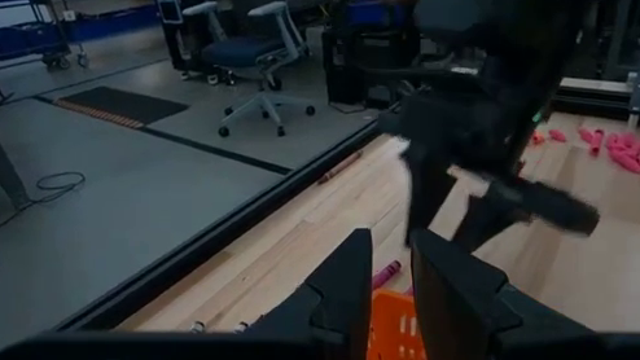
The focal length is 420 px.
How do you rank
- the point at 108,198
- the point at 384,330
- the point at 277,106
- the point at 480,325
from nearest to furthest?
the point at 480,325
the point at 384,330
the point at 108,198
the point at 277,106

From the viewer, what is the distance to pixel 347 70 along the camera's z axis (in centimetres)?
315.8

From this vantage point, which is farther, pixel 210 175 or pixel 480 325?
pixel 210 175

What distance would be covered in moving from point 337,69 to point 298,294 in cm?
326.2

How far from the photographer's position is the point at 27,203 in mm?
2379

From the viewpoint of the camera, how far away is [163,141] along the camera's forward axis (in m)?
2.98

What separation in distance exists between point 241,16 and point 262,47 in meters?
0.37

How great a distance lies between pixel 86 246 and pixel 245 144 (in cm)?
112.5

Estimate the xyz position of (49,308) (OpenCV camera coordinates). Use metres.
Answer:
(-0.974, 0.467, 1.612)

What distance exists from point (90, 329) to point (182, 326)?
6.7 cm

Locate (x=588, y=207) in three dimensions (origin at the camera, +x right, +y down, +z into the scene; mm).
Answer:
(163, 17, 239)

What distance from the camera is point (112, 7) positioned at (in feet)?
17.98

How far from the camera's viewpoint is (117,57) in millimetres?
5518

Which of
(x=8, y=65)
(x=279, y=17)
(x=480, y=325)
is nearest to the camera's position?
(x=480, y=325)

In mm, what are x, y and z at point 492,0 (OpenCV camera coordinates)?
(94, -98, 219)

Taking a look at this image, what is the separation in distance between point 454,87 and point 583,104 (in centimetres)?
45.0

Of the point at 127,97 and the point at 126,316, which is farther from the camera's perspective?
the point at 127,97

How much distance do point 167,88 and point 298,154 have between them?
219.7cm

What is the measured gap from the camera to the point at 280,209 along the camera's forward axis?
47.3cm

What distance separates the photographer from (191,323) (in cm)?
34.1

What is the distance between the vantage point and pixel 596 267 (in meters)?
0.33

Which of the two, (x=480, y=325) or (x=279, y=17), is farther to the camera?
(x=279, y=17)

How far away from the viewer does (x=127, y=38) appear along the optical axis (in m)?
5.65
